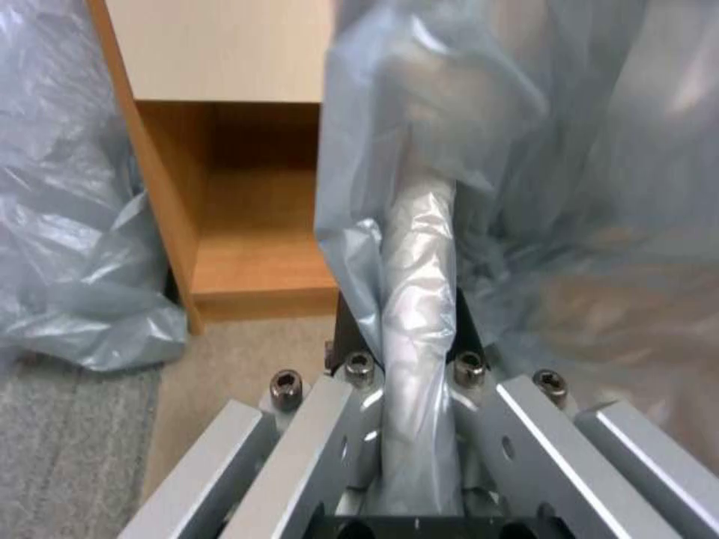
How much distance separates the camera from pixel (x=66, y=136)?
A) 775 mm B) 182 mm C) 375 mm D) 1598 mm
C
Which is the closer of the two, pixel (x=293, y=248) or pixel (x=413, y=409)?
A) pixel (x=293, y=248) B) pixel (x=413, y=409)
B
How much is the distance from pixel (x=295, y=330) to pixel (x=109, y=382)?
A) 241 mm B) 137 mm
A
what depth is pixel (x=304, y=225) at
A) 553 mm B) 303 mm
A
